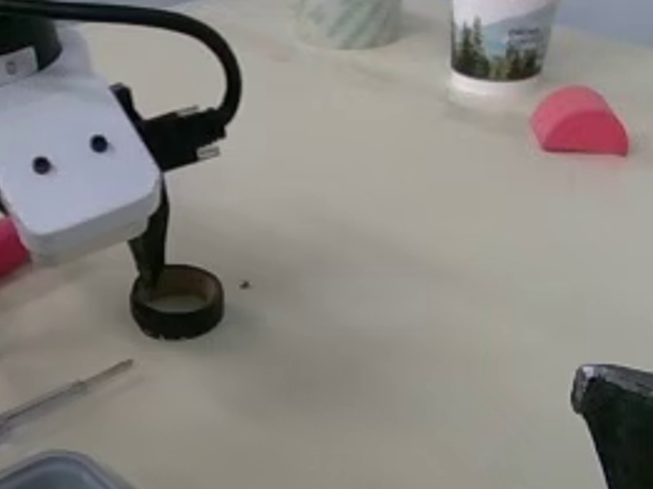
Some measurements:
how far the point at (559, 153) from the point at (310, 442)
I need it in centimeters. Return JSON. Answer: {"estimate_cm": 30.9}
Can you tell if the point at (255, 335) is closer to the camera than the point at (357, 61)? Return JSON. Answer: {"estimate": true}
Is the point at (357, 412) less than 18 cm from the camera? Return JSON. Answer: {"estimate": false}
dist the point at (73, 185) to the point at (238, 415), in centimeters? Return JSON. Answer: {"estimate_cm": 11.4}
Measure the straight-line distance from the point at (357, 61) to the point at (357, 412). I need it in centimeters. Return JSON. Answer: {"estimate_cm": 42.0}
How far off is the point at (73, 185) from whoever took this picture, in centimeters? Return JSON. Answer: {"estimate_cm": 27.9}
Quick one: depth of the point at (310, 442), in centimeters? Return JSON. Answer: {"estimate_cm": 33.7}
